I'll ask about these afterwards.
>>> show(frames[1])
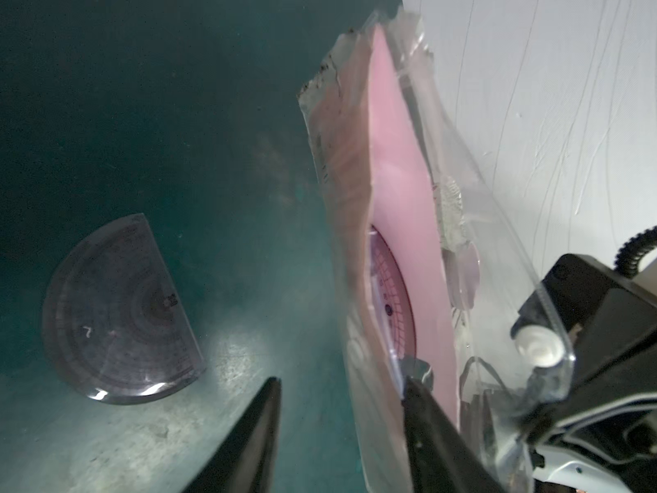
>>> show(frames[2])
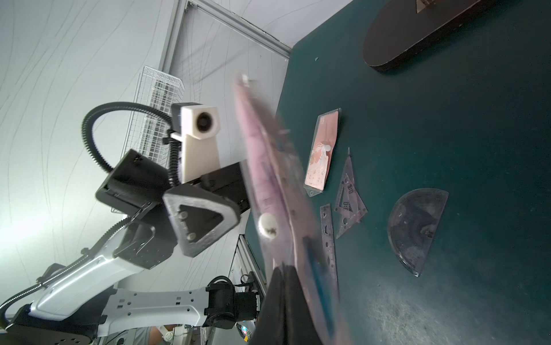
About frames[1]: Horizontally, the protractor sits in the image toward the left.
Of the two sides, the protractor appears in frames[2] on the right.
